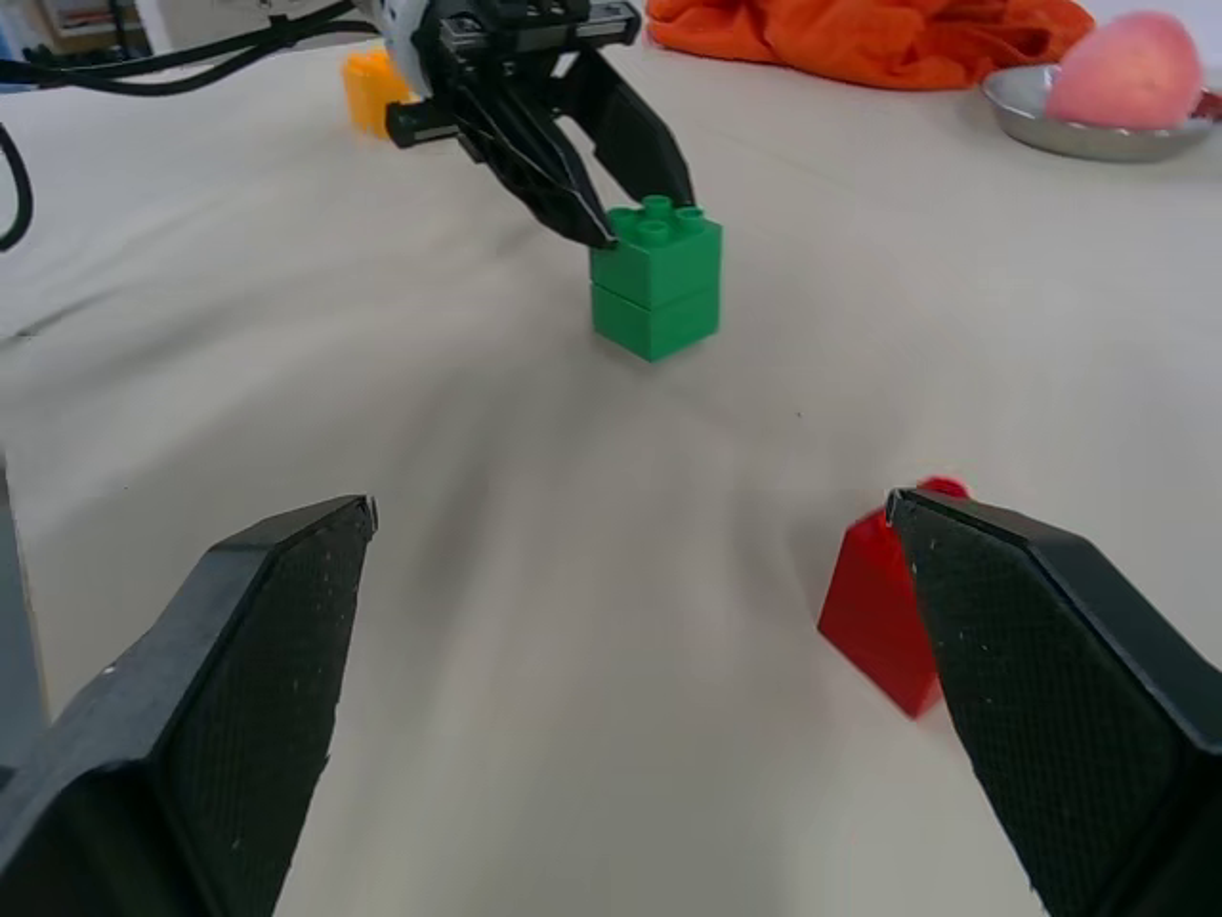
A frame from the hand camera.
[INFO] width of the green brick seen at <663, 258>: 45mm.
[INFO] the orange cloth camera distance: 546mm.
